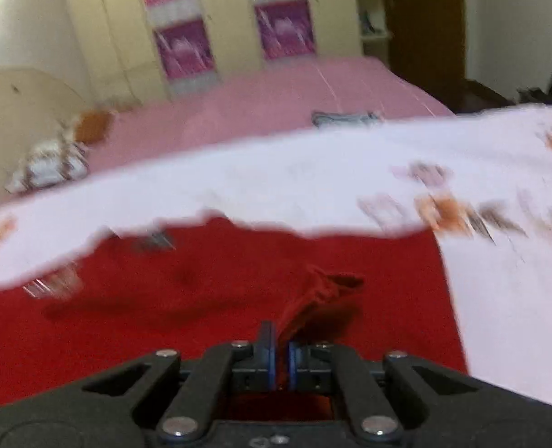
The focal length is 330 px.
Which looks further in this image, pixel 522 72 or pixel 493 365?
pixel 522 72

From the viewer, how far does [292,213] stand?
0.299 meters

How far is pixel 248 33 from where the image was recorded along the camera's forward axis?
2.165m

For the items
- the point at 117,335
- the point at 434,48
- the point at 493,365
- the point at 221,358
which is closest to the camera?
the point at 221,358

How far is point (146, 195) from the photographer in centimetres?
38.3

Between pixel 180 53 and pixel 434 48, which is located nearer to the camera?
pixel 180 53

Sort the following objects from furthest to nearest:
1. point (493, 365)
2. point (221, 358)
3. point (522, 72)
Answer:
1. point (522, 72)
2. point (493, 365)
3. point (221, 358)

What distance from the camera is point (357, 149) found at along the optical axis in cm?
37.1

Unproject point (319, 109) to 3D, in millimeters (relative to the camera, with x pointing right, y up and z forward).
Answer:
(152, 403, 1126)

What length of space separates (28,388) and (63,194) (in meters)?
0.363

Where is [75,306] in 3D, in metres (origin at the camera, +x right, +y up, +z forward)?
(-0.157, -0.062, 0.223)

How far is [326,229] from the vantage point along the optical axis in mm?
273

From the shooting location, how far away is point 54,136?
1674 mm

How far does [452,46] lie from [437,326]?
3.371 meters

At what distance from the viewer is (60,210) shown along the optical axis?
413 millimetres

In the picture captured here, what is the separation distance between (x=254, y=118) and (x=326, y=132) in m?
0.797

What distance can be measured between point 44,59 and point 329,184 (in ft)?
7.450

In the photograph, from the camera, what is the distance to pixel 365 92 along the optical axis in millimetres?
1219

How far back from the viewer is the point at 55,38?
5.606 feet

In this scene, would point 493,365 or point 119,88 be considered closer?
point 493,365

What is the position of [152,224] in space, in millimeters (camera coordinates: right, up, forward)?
(-127, 0, 330)

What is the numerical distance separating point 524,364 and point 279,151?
335mm

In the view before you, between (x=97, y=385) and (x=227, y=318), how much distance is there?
0.131 m
